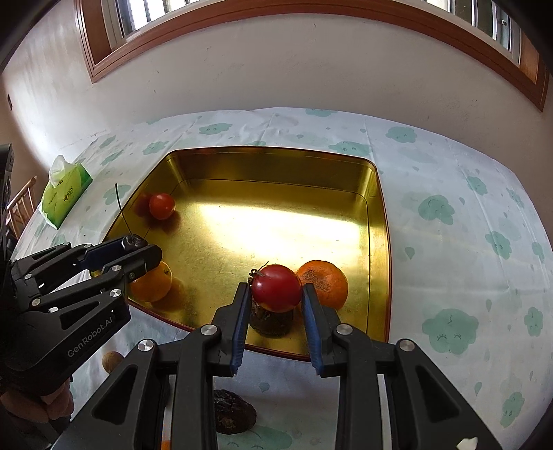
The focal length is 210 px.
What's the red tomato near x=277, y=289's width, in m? Approx. 0.027 metres.
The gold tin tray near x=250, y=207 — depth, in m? Approx. 0.223 metres.
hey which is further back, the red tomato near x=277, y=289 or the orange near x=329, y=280 The orange.
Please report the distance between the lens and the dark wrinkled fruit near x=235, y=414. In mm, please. Approx. 94 millimetres.
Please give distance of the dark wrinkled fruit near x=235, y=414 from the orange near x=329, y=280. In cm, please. Approx. 10.8 centimetres.
